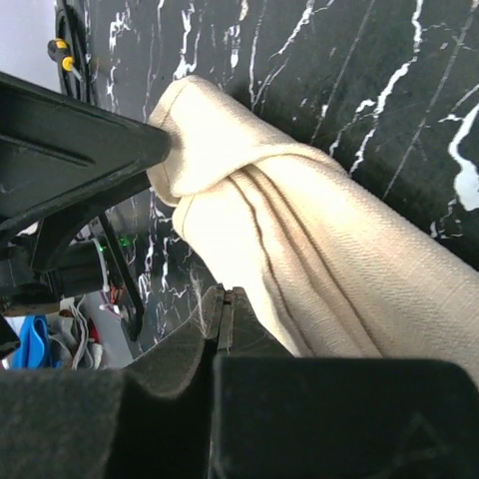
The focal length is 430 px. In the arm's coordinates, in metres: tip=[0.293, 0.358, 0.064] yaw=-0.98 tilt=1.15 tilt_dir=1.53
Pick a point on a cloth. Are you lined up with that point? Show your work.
Cloth: pixel (362, 291)
Going straight down, the gripper lands at: (272, 283)
Error right in the image: about 0.033 m
Error up in the image: about 0.007 m
Image right, in the arm's axes = (cos(yaw), sin(yaw)) = (cos(-0.98), sin(-0.98)) = (0.557, -0.830)
Image up, in the arm's axes = (-sin(yaw), cos(yaw)) = (0.830, 0.557)
Move = error right * image right + error up * image up = 0.033 * (0.557, -0.830) + 0.007 * (0.830, 0.557) = (0.024, -0.023) m
Goal = tip + move = (0.293, 0.358) + (0.024, -0.023) = (0.317, 0.335) m
Distance to move = sqrt(0.024^2 + (-0.023)^2) = 0.033 m
Lined up (within 0.02 m)? 0.033 >= 0.02, so no
